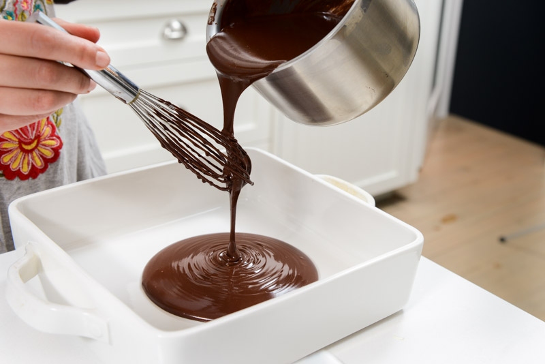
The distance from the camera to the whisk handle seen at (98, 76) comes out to 78.2 centimetres.
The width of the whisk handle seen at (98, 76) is 1.9 centimetres.
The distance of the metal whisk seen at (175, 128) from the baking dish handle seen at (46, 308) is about 22.5 centimetres.
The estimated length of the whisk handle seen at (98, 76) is 11.3 centimetres.
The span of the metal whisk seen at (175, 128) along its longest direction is 25.9 centimetres.
